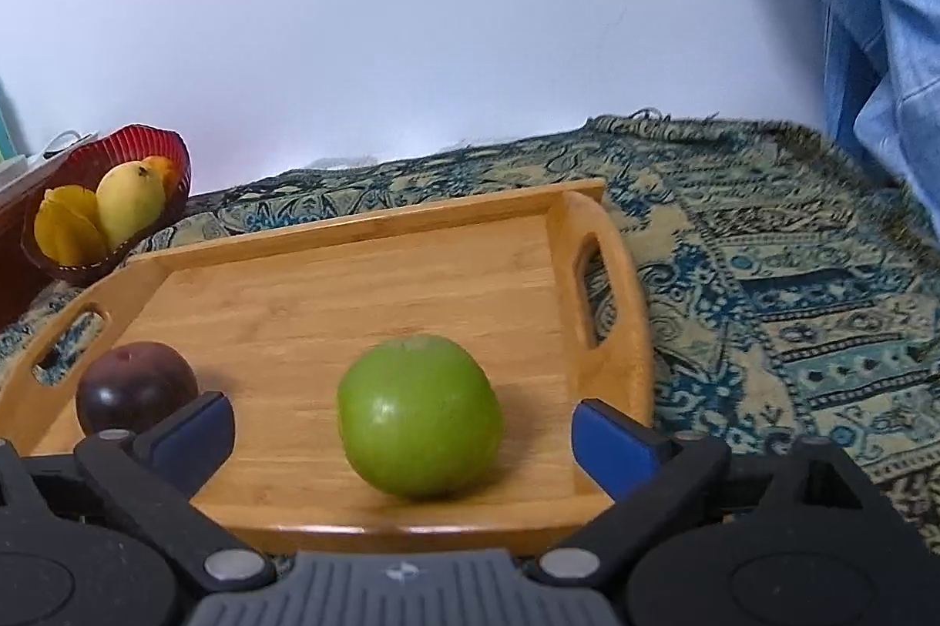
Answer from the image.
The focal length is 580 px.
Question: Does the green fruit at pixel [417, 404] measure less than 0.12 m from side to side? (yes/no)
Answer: Yes.

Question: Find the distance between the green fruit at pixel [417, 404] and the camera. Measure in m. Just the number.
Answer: 0.184

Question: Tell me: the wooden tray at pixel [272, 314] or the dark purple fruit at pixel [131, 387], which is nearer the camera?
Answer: dark purple fruit

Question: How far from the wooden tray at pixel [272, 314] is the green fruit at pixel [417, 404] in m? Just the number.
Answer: 0.193

